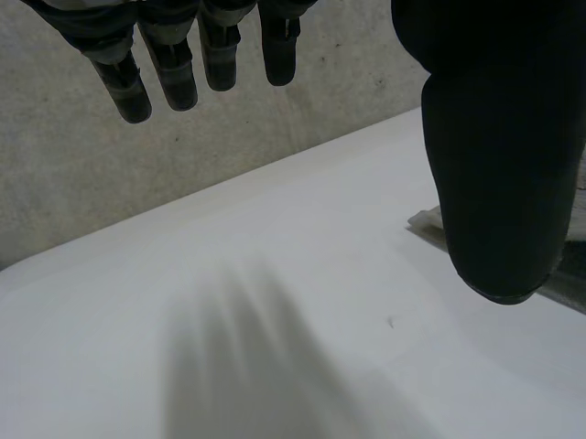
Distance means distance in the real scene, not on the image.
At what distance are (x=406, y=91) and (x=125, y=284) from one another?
65.9 cm

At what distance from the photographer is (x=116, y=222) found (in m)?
0.632

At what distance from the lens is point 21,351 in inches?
13.15

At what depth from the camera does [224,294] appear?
333mm

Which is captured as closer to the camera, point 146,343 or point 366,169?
point 146,343

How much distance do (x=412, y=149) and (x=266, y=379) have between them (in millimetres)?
446

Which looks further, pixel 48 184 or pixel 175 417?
pixel 48 184

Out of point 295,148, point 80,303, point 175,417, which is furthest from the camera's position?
point 295,148

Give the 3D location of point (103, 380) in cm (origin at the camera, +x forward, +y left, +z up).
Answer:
(27.1, 14.4, -12.0)

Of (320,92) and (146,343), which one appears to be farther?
(320,92)

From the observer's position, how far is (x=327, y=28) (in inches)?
26.19

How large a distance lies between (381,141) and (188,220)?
357 millimetres

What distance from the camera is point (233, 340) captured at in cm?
27.0

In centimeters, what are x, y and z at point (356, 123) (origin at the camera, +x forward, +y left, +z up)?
(74.1, -12.9, 20.6)

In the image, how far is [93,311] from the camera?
36.8cm

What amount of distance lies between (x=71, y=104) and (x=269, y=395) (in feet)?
1.842

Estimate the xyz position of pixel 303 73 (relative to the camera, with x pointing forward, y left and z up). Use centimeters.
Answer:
(67.5, -1.8, 28.1)

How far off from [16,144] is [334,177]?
492mm

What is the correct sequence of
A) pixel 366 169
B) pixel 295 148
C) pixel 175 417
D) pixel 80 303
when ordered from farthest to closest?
pixel 295 148 > pixel 366 169 > pixel 80 303 > pixel 175 417

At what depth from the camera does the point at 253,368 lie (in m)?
0.240

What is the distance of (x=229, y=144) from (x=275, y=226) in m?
0.287

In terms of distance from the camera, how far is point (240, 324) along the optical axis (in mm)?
287

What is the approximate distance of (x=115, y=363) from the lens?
0.933 feet
